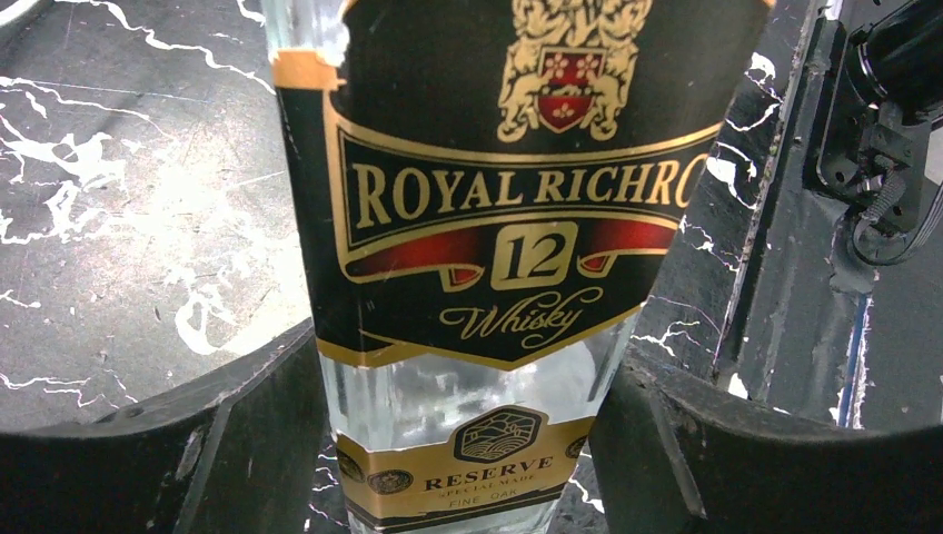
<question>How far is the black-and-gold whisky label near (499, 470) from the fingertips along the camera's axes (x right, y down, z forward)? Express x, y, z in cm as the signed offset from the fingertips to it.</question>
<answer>(1.0, 2.2, -5.3)</answer>
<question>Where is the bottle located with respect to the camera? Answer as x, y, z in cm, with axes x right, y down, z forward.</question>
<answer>(0.4, -1.6, 5.3)</answer>
